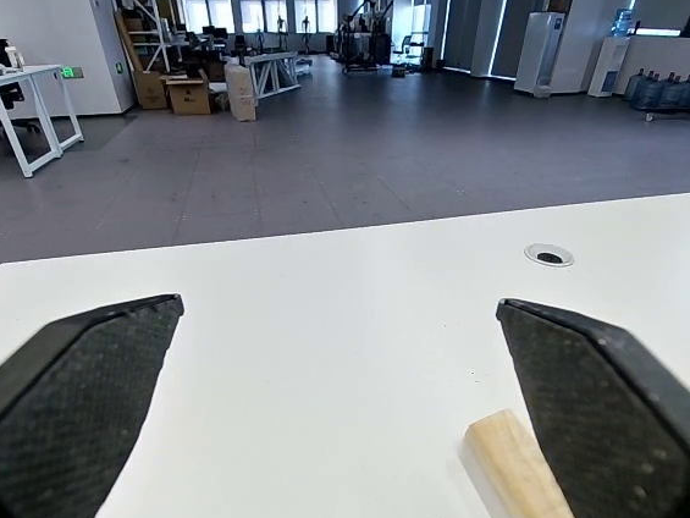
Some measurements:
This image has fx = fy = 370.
Distance of the point at 490,403 relative to the point at 432,368? I need it in mm. Reply in plain English.
Answer: About 56 millimetres, straight-line.
So how far is the point at 319,485 from the point at 237,501? I need it in mm. Reply in plain English.
Answer: I get 54 millimetres.
What's the camera's distance to the point at 237,501? I need it in mm. Reply in plain English.
Answer: Looks like 232 millimetres.
Given the point at 490,403 and the point at 319,485, return the one closer to the camera. Reply in plain English.
Answer: The point at 319,485 is closer.
What is the depth value of the point at 644,224? I need it in mm. Reply in plain English.
Answer: Roughly 581 millimetres from the viewpoint.
Between the point at 202,414 and the point at 326,457, what's the distance? I need it in mm. Reply in plain English.
Answer: Best guess: 108 millimetres.
Next: the point at 432,368 or the point at 326,457, which is closer to the camera? Reply in plain English.
Answer: The point at 326,457 is nearer.
